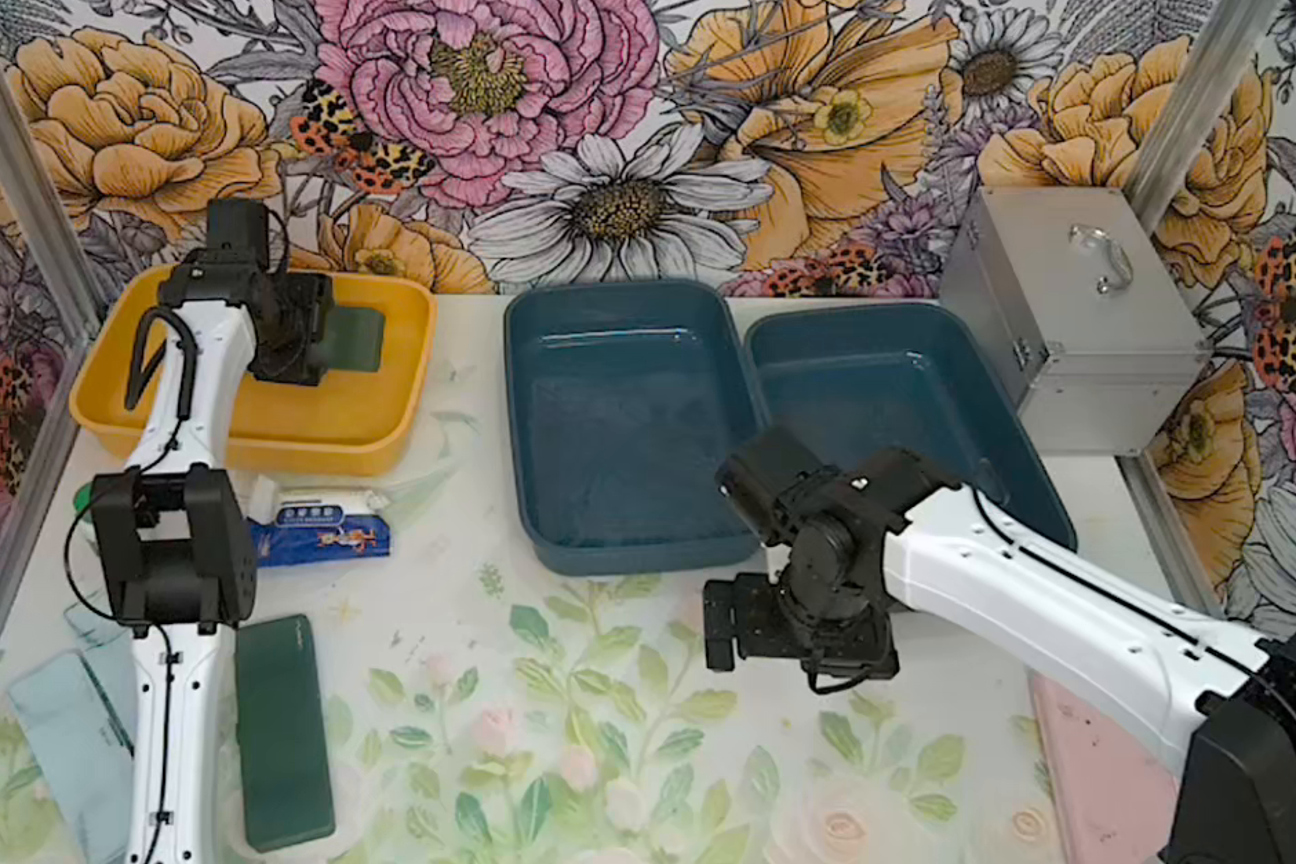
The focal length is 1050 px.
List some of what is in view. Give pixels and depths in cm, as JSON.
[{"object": "silver metal case", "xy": [1062, 290], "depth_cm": 104.7}, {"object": "small teal plastic tray", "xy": [582, 354], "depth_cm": 117.6}]
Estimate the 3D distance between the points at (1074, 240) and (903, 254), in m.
0.20
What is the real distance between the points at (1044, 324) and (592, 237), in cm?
48.6
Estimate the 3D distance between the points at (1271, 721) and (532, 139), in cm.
84.2
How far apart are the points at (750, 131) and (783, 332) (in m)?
0.22
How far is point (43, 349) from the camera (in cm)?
118.9
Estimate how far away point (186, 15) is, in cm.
99.2
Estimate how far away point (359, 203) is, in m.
1.16
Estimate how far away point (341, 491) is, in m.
1.04
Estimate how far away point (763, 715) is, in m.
0.92
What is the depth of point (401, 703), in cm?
93.2
